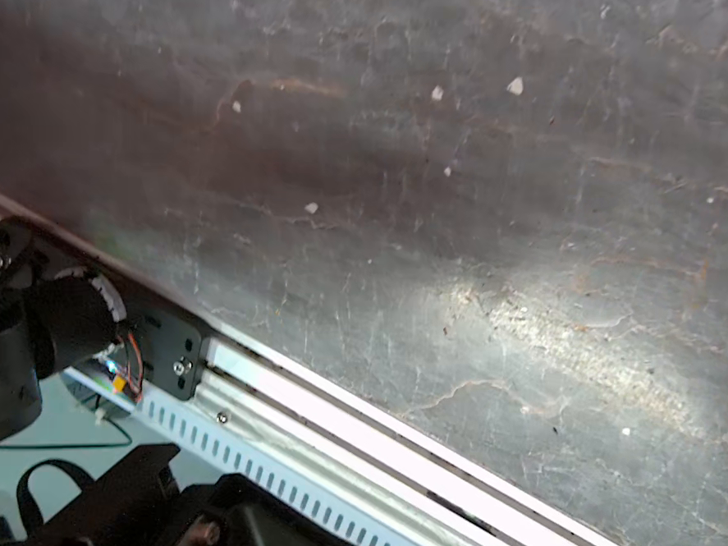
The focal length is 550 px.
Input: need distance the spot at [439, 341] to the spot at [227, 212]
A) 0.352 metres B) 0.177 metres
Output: B) 0.177 metres
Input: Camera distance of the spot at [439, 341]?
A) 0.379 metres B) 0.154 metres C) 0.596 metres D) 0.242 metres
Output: A) 0.379 metres
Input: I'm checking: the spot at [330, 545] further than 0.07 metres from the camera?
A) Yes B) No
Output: A) Yes
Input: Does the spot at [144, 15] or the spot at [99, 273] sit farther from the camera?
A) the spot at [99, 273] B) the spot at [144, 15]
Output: A) the spot at [99, 273]
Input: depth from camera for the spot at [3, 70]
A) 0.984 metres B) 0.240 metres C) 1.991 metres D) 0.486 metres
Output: D) 0.486 metres
